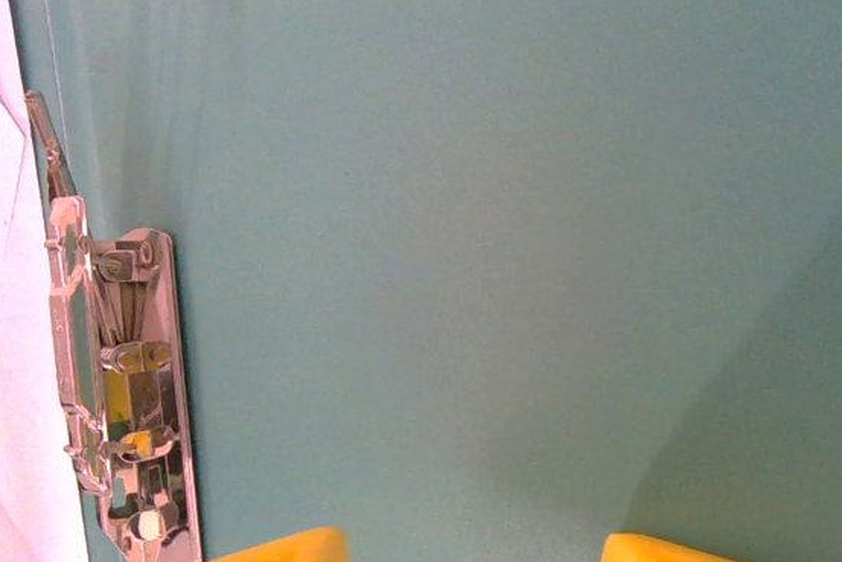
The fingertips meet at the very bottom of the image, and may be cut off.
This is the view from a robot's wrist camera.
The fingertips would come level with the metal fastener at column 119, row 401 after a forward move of 5.7 cm.
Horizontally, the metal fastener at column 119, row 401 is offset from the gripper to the left.
